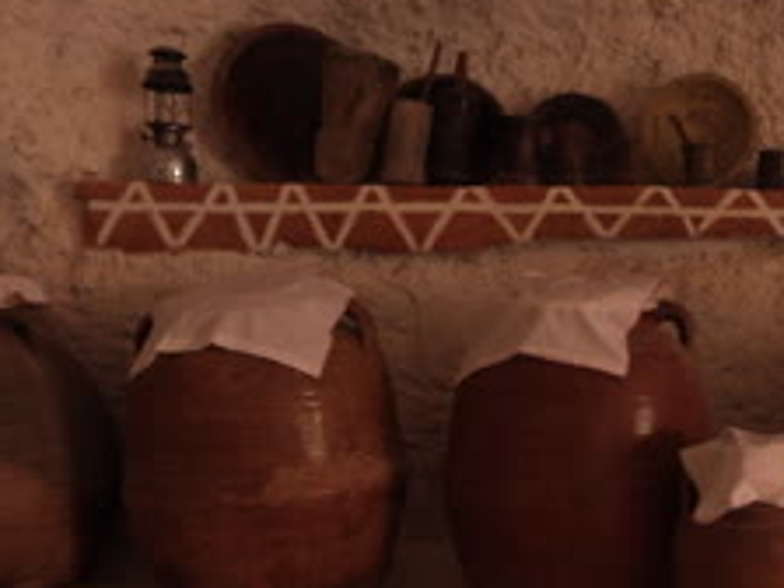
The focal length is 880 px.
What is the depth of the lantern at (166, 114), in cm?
179.8
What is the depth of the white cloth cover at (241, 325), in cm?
146.4
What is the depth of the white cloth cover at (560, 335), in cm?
142.8
